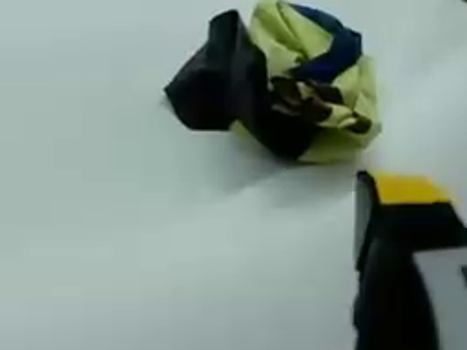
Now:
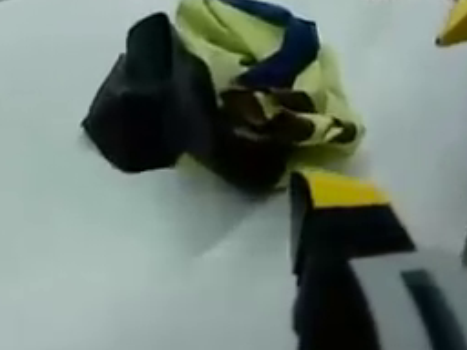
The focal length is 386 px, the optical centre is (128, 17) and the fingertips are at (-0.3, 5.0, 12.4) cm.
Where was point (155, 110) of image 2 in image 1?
[220, 85]
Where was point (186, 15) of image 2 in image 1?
[261, 16]
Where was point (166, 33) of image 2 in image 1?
[234, 25]
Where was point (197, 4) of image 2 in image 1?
[272, 8]
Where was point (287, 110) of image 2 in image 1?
[317, 97]
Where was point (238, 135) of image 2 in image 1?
[274, 110]
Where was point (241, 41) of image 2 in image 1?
[300, 42]
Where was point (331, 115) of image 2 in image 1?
[353, 109]
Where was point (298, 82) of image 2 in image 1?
[336, 81]
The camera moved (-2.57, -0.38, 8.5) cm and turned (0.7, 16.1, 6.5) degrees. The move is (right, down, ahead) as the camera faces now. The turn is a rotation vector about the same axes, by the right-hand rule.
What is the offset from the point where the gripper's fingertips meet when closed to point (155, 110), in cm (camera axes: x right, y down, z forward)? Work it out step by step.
Match in image 1: (220, 85)
Lens distortion: too large to triangulate
Depth by eye: about 26.2 cm
Right of the camera: about 1.8 cm
Down from the camera: about 6.5 cm
Offset = (right, down, depth) - fingertips = (1.8, 6.5, 26.2) - (-0.3, 5.0, 12.4) = (2.1, 1.5, 13.8) cm
Is that point where the fingertips would close? no
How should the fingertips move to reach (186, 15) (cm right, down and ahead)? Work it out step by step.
Match in image 1: (261, 16)
Lens distortion: too large to triangulate
Depth by eye: about 35.0 cm
Right of the camera = (x - centre x) * depth / focal length = (186 - 128) * 35.0 / 386 = 5.3 cm
Down from the camera = (y - centre y) * depth / focal length = (15 - 17) * 35.0 / 386 = -0.2 cm
Offset = (right, down, depth) - fingertips = (5.3, -0.2, 35.0) - (-0.3, 5.0, 12.4) = (5.6, -5.2, 22.6) cm
Is that point where the fingertips would close? no
